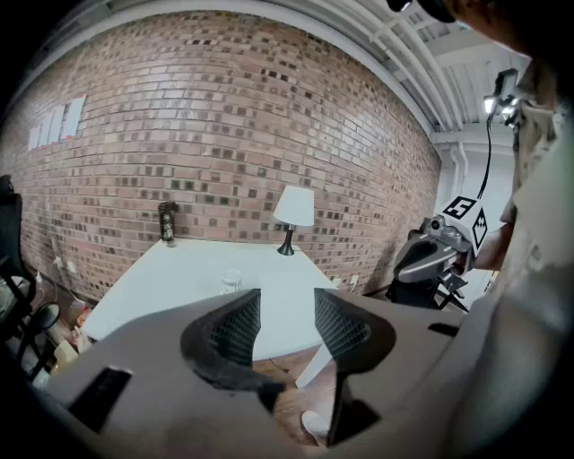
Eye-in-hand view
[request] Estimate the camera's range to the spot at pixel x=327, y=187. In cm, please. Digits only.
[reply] 85.7
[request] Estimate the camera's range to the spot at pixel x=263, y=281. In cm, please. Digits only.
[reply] 47.4
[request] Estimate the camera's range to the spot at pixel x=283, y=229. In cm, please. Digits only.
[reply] 83.6
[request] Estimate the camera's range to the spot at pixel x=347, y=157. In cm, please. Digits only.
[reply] 84.1
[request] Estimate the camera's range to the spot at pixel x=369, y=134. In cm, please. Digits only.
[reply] 84.9
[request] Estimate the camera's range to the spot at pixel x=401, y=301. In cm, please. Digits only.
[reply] 86.9
